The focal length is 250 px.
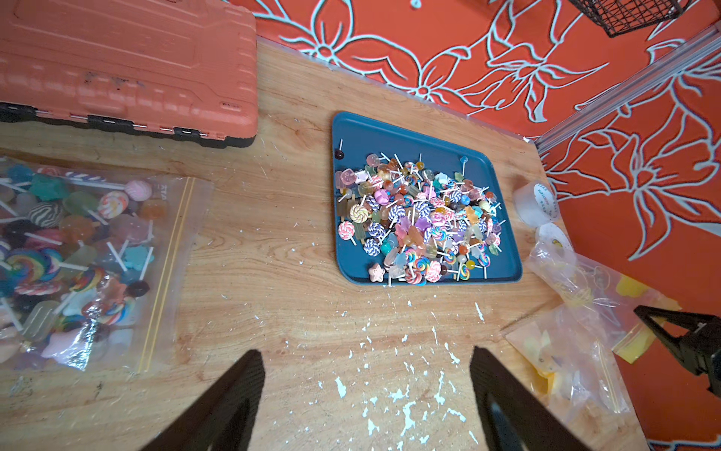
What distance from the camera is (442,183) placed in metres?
0.463

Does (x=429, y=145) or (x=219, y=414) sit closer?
(x=219, y=414)

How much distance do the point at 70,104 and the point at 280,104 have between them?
222 mm

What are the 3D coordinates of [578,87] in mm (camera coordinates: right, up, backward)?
(524, 299, -617)

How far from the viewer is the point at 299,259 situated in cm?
32.0

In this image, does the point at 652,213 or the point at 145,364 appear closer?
the point at 145,364

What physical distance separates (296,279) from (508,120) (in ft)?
2.268

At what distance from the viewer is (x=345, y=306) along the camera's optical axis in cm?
32.5

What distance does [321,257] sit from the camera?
0.333 m

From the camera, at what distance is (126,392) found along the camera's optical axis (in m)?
0.216

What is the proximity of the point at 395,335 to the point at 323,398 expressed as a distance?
113mm

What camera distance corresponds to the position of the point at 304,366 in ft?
0.923

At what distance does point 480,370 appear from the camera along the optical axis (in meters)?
0.085

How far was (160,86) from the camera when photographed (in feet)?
0.850

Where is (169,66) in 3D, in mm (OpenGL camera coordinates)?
(-211, 153, -271)

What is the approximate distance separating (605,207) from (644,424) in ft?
1.504

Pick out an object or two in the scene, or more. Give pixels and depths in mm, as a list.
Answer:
- orange plastic tool case (129,65): 253 mm

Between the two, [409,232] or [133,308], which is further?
[409,232]
